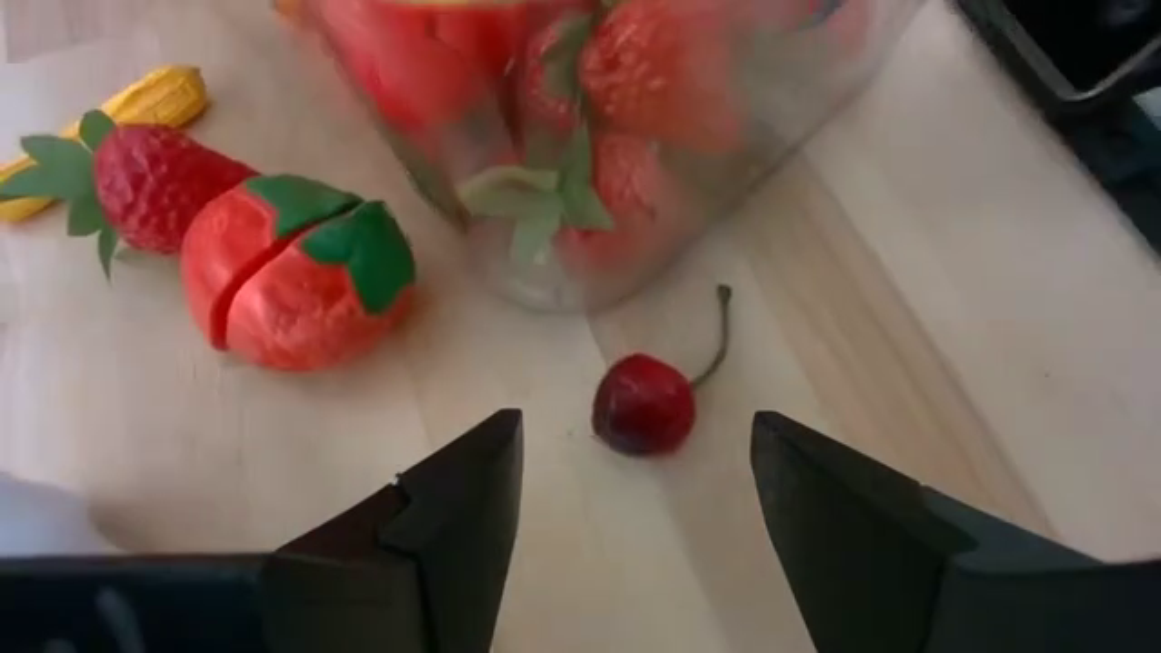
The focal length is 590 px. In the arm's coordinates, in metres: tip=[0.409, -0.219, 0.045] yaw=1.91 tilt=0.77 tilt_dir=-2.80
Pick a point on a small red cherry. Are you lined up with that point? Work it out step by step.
Small red cherry: pixel (643, 403)
Where the gripper would land, going straight down: (633, 455)
Error right in the picture ≈ 0.001 m
Error up in the picture ≈ 0.010 m
Picture right, in the arm's axes = (cos(yaw), sin(yaw)) = (cos(1.91), sin(1.91)) = (-0.333, 0.943)
Picture up, in the arm's axes = (-sin(yaw), cos(yaw)) = (-0.943, -0.333)
Move = error right · picture right + error up · picture up = 0.001 · (-0.333, 0.943) + 0.010 · (-0.943, -0.333) = (-0.010, -0.002) m
New position = tip + move = (0.409, -0.219) + (-0.010, -0.002) = (0.399, -0.221) m
Distance to move = √((-0.010)² + (-0.002)²) = 0.010 m
Lined up (within 0.02 m)? 0.010 < 0.02, so yes
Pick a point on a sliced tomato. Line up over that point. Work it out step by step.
Sliced tomato: pixel (289, 272)
Where the gripper would land, going straight down: (633, 455)
Error right in the picture ≈ -0.066 m
Error up in the picture ≈ 0.029 m
Picture right, in the arm's axes = (cos(yaw), sin(yaw)) = (cos(1.91), sin(1.91)) = (-0.333, 0.943)
Picture up, in the arm's axes = (-sin(yaw), cos(yaw)) = (-0.943, -0.333)
Move = error right · picture right + error up · picture up = -0.066 · (-0.333, 0.943) + 0.029 · (-0.943, -0.333) = (-0.005, -0.072) m
New position = tip + move = (0.409, -0.219) + (-0.005, -0.072) = (0.404, -0.291) m
Distance to move = √((-0.005)² + (-0.072)²) = 0.072 m
Already lined up (within 0.02 m)? 0.072 ≥ 0.02, so no
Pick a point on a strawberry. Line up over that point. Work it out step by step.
Strawberry: pixel (149, 182)
Where the gripper would land, going straight down: (633, 455)
Error right in the picture ≈ -0.111 m
Error up in the picture ≈ 0.059 m
Picture right, in the arm's axes = (cos(yaw), sin(yaw)) = (cos(1.91), sin(1.91)) = (-0.333, 0.943)
Picture up, in the arm's axes = (-sin(yaw), cos(yaw)) = (-0.943, -0.333)
Move = error right · picture right + error up · picture up = -0.111 · (-0.333, 0.943) + 0.059 · (-0.943, -0.333) = (-0.019, -0.124) m
New position = tip + move = (0.409, -0.219) + (-0.019, -0.124) = (0.390, -0.343) m
Distance to move = √((-0.019)² + (-0.124)²) = 0.125 m
Already lined up (within 0.02 m)? 0.125 ≥ 0.02, so no
